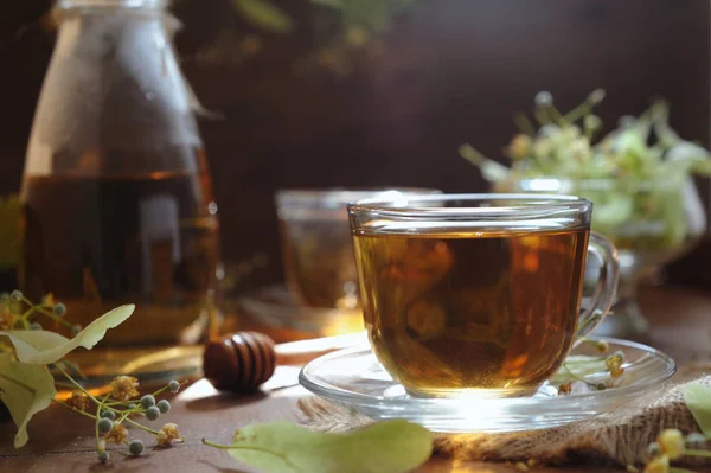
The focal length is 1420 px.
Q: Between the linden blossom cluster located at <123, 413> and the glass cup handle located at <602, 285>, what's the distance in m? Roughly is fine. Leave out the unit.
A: 0.20
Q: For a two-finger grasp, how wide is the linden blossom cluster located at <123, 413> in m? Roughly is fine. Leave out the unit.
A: 0.04
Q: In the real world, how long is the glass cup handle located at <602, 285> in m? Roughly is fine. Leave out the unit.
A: 0.04
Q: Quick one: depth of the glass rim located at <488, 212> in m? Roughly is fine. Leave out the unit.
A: 0.50
